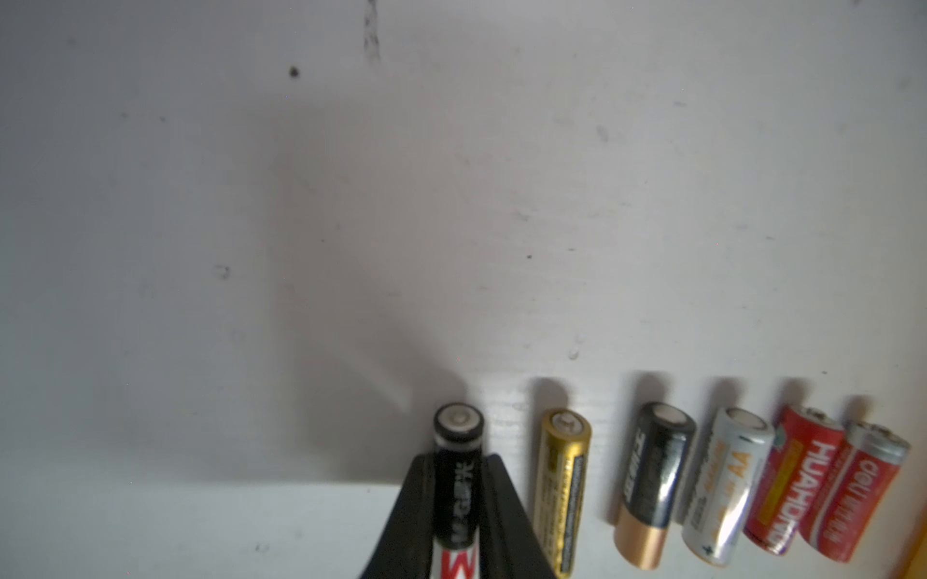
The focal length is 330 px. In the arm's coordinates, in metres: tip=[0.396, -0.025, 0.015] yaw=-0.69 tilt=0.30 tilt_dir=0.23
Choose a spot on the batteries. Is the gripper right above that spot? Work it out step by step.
Batteries: at (651, 476)
Where the gripper would land: (459, 467)
Error right in the picture ~ 0.055 m
Error up in the picture ~ -0.002 m
Picture right, in the arm's axes = (cos(yaw), sin(yaw)) = (cos(-0.69), sin(-0.69)) = (0.771, -0.637)
Picture up, in the arm's axes = (-sin(yaw), cos(yaw)) = (0.637, 0.771)
Move = error right * picture right + error up * picture up = 0.055 * (0.771, -0.637) + (-0.002) * (0.637, 0.771) = (0.041, -0.037) m
New position = tip + move = (0.396, -0.025) + (0.041, -0.037) = (0.437, -0.062) m
Length of the move = sqrt(0.041**2 + (-0.037)**2) = 0.055 m
Lined up (within 0.02 m)? 0.055 >= 0.02, so no
